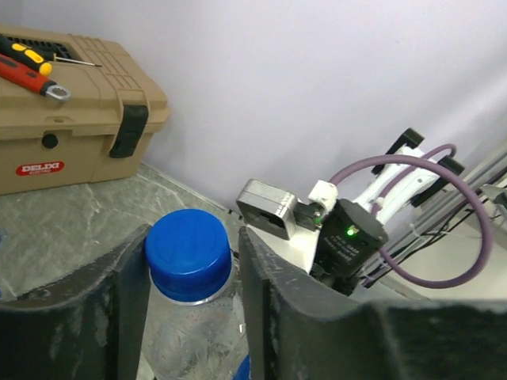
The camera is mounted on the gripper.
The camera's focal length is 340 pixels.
### Before the grasp: does the blue cap at x=189, y=255 fit within a 1 centimeter grip aperture?
a) No
b) Yes
a

### How far apart, point to point, are the yellow-handled screwdriver at x=17, y=51 and the blue cap at x=189, y=255?
a) 10.4 centimeters
b) 22.9 centimeters
c) 50.4 centimeters
c

### When you look at this photo, can you tell me which of the two, the blue cap at x=189, y=255 or the yellow-handled screwdriver at x=17, y=51, is positioned farther away from the camera that took it?
a) the blue cap
b) the yellow-handled screwdriver
b

